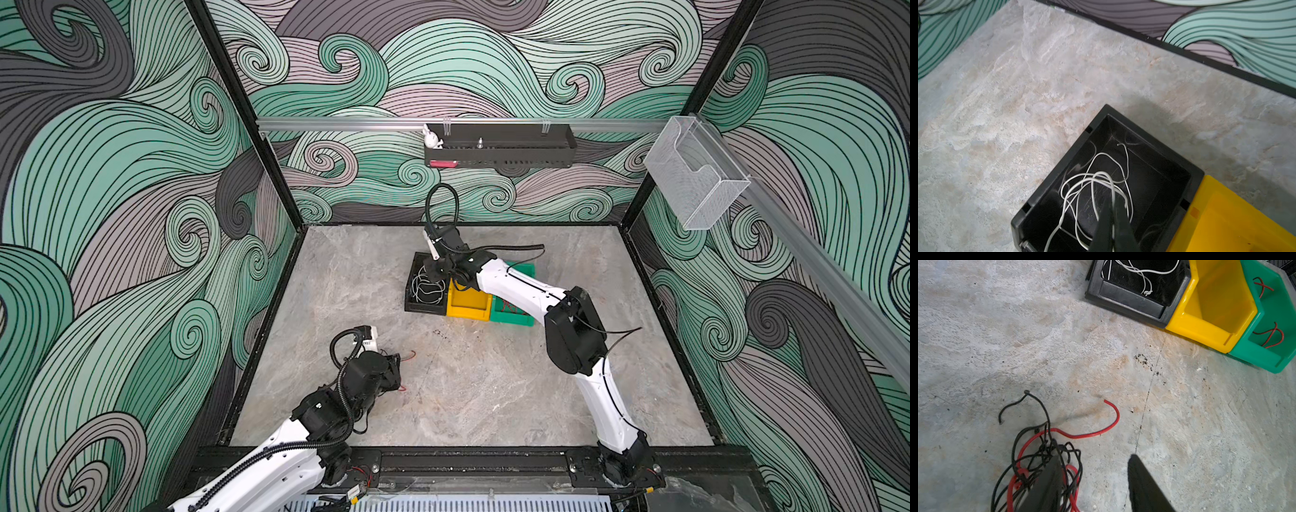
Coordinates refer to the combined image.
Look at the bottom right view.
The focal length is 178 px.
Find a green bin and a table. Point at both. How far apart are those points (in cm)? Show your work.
Green bin: at (1294, 326), depth ≈ 30.2 cm
Table: at (954, 335), depth ≈ 17.7 cm
Difference across the image ≈ 48.0 cm
Depth difference = 30.2 - 17.7 = 12.5 cm
Distance = √(difference across the image² + depth difference²) = √(48.0² + 12.5²) = 49.6 cm
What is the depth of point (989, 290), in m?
0.207
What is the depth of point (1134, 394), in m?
0.226
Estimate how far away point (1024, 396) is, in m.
0.178
